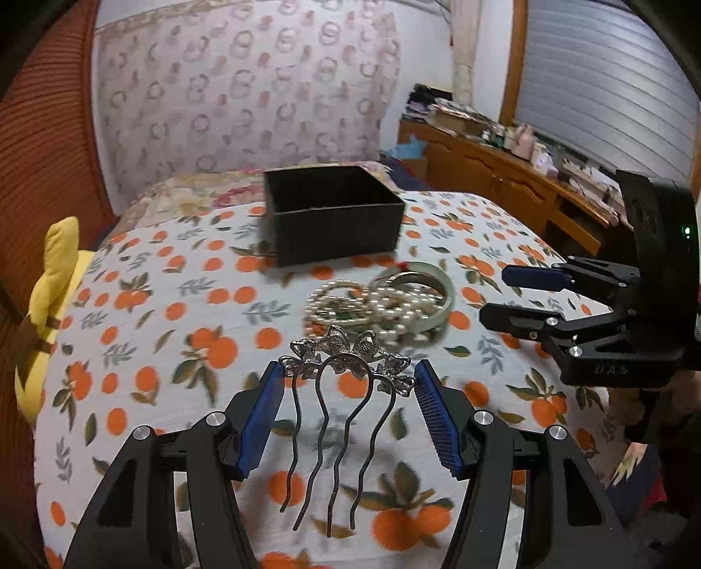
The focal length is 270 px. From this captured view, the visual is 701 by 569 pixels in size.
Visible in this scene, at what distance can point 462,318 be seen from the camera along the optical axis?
22.3 centimetres

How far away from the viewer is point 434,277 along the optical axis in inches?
8.80

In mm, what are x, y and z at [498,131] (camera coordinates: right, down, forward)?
(1054, -1191, 1434)

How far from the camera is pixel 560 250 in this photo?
4.229 feet

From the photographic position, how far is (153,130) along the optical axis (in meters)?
1.256

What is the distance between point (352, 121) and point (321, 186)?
6.396ft

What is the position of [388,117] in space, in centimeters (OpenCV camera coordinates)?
(32.3, -154.0, 190.2)

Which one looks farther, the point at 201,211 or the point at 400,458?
the point at 201,211

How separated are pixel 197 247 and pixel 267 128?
1.888m

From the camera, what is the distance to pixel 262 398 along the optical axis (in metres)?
0.088

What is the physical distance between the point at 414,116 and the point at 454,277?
2210 mm

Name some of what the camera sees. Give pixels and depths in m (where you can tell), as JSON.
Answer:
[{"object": "orange-print cloth", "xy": [175, 306], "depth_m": 0.201}, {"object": "yellow soft toy", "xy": [48, 301]}, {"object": "silver hair comb", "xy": [338, 343], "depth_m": 0.127}, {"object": "wooden sideboard", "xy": [504, 183], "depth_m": 1.260}, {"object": "black open box", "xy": [333, 215], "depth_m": 0.229}, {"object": "pale green bangle", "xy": [448, 297]}]

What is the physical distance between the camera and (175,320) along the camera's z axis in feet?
0.626

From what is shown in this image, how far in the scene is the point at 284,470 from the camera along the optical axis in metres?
0.125

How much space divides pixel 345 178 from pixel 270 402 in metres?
0.308

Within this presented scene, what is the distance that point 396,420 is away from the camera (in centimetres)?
15.4

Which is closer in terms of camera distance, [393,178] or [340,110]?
[393,178]

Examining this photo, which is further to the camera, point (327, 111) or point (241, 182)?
point (327, 111)
